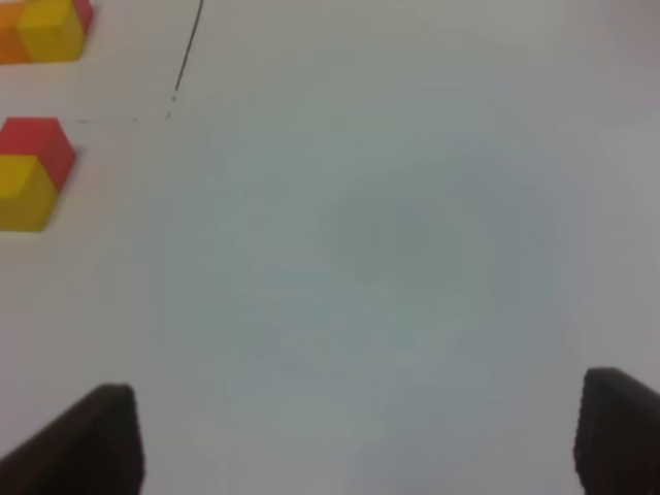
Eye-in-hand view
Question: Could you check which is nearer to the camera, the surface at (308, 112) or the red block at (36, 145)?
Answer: red block at (36, 145)

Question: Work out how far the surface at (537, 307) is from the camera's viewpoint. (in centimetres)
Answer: 40.4

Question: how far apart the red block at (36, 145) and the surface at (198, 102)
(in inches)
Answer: 5.7

